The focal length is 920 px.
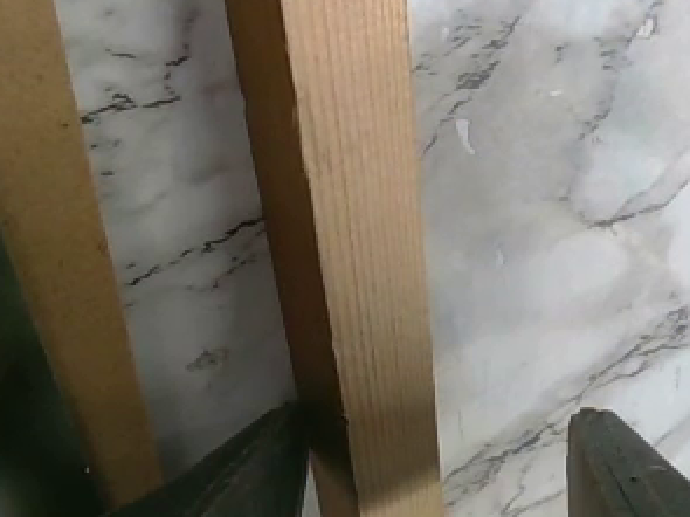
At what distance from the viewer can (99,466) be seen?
0.433ft

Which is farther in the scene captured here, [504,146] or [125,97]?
[504,146]

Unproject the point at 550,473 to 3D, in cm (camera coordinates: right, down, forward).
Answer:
(4.5, 4.7, 19.3)

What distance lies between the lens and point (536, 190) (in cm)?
15.2

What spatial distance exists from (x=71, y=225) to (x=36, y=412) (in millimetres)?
27

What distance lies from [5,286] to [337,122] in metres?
0.04

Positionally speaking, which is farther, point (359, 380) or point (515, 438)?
point (515, 438)

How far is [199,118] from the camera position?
0.12m

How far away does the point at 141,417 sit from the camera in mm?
132

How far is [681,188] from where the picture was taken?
0.17 meters

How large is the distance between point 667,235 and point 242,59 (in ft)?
0.31

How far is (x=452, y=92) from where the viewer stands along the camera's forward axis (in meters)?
0.14

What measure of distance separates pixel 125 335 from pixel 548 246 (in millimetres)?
74

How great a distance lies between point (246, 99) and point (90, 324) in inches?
1.37

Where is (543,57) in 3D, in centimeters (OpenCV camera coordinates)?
(3.1, -3.1, 14.0)

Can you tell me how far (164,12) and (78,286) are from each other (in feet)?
0.11

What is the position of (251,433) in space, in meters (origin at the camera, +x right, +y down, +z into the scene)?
(-0.013, 0.025, 0.129)

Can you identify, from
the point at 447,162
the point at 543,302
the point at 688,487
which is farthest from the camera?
the point at 543,302

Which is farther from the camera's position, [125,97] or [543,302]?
[543,302]

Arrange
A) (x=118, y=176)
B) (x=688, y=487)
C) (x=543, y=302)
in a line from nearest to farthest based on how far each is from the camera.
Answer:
(x=688, y=487) < (x=118, y=176) < (x=543, y=302)

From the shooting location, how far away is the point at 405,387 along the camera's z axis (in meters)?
0.13

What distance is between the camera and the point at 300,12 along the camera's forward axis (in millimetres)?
102

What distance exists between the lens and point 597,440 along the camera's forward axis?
0.12m
